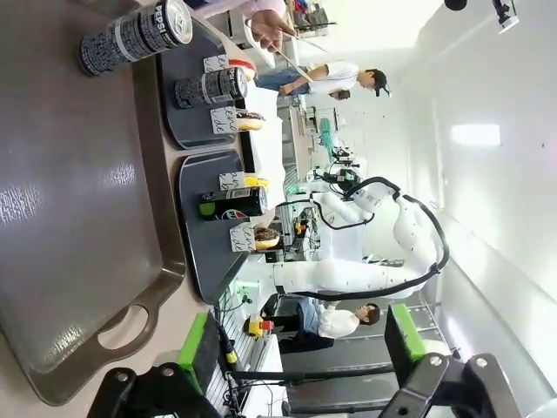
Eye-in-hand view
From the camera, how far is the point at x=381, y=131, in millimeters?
roughly 4129 mm

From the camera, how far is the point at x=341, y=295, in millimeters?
roughly 1062 mm

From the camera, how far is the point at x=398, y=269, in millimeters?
roughly 1010 mm

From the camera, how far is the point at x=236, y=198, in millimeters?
roughly 525 mm

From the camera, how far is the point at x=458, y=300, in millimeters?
roughly 3135 mm

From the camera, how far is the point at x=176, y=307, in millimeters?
roughly 435 mm

